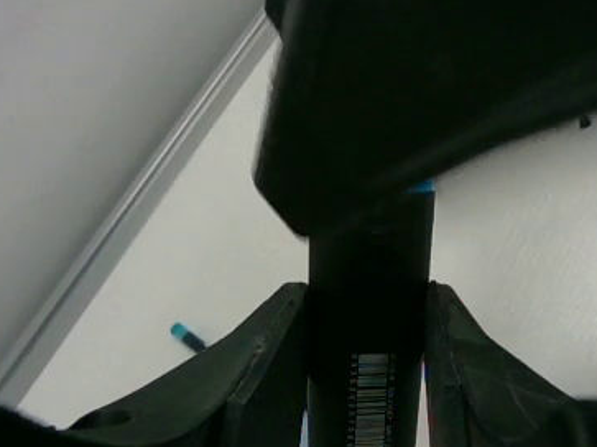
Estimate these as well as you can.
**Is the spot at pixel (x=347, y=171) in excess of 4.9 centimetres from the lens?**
yes

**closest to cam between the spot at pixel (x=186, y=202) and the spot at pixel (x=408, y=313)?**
the spot at pixel (x=408, y=313)

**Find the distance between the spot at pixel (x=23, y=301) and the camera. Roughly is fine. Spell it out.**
fifty-four centimetres

